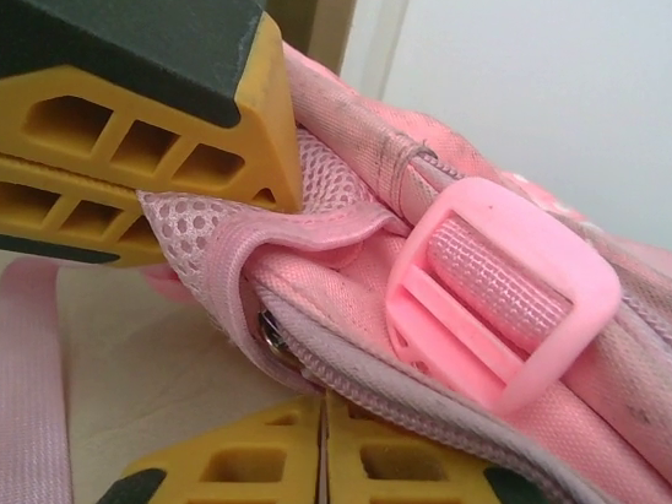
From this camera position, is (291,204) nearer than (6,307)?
Yes

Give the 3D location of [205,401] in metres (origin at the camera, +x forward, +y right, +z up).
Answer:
(0.216, -0.059, -0.067)

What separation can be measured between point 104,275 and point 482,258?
0.25m

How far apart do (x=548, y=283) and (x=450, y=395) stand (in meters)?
0.02

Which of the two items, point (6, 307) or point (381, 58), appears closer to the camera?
point (6, 307)

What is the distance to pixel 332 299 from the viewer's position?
0.09 meters

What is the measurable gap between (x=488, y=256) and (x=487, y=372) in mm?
19

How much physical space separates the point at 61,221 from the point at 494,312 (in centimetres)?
7.5

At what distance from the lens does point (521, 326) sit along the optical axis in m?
0.07

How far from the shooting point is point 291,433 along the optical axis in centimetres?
7.5

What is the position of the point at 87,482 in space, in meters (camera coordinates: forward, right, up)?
(0.173, -0.090, -0.083)

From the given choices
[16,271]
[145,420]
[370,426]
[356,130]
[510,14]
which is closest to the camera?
[370,426]

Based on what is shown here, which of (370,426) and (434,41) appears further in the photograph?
(434,41)

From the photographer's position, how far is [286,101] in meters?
0.09

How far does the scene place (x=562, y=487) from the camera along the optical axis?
62mm

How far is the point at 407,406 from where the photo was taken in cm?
7.3

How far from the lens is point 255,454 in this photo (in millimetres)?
73

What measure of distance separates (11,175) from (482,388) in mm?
81

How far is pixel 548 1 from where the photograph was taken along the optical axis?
44.9cm

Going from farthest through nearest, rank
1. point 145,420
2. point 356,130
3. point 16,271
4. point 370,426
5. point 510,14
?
point 510,14, point 16,271, point 145,420, point 356,130, point 370,426

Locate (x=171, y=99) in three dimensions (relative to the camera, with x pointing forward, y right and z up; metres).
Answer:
(0.066, -0.023, 0.021)

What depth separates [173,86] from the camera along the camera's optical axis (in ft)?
0.21

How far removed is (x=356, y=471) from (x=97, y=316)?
0.22 metres
